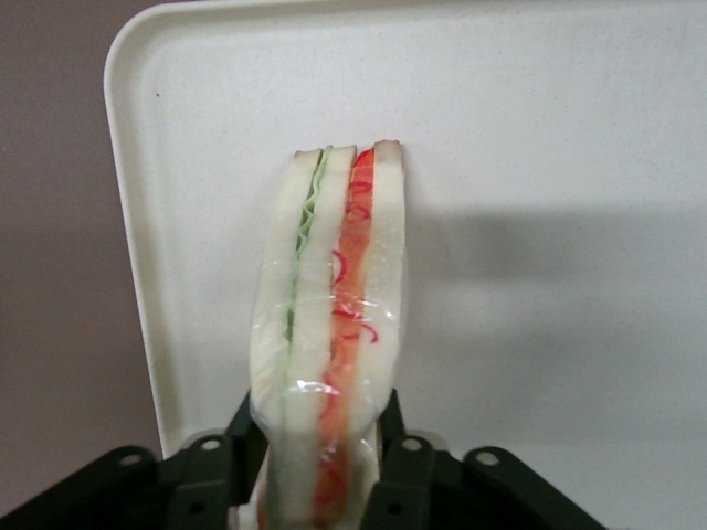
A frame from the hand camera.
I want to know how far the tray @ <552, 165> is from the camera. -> 17.7 cm.
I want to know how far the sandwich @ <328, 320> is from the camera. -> 13.7 cm.
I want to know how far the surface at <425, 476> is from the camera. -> 10.2 cm.
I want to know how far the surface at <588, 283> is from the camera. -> 18.7 cm.
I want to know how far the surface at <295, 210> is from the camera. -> 15.9 cm.
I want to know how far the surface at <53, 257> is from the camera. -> 22.1 cm.
